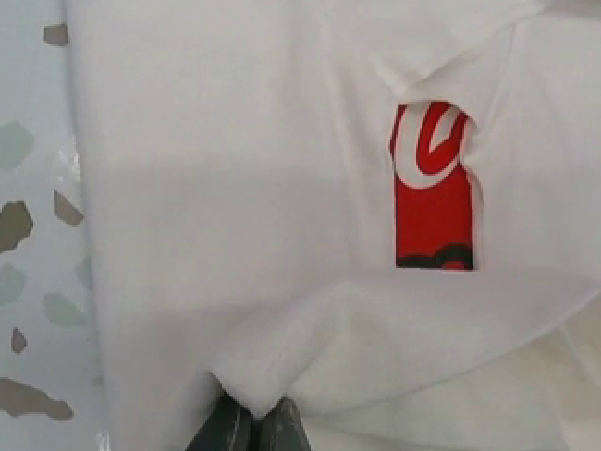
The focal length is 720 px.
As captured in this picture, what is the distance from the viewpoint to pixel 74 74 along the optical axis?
0.253 metres

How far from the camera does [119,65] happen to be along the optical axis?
0.844 ft

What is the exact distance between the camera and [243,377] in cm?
13.4

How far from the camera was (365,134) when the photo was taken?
28.4cm

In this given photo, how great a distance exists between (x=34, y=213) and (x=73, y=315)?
0.123 ft

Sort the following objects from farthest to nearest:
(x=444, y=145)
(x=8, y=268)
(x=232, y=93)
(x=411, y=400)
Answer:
(x=444, y=145)
(x=232, y=93)
(x=8, y=268)
(x=411, y=400)

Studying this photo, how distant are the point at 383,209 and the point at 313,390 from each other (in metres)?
0.148

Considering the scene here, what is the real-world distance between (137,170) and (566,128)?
0.180m

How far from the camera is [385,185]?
0.285 m

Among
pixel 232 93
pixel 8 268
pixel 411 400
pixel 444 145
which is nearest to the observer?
pixel 411 400

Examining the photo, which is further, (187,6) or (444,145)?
(444,145)

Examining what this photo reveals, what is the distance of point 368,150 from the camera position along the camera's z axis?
0.932ft

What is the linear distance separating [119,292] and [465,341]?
0.144m

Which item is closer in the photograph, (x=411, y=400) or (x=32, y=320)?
(x=411, y=400)

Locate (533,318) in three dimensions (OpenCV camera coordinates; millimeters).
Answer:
(51, 20, 155)

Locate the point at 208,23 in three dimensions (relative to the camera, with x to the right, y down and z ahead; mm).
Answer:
(-33, -72, 267)

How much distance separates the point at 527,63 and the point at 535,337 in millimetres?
181

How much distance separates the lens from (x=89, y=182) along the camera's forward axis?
253mm

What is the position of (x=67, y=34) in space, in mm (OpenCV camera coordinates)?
(-80, -65, 253)

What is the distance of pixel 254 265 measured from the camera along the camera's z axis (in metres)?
0.270

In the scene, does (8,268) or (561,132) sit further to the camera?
(561,132)

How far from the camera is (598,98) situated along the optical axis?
0.315 m
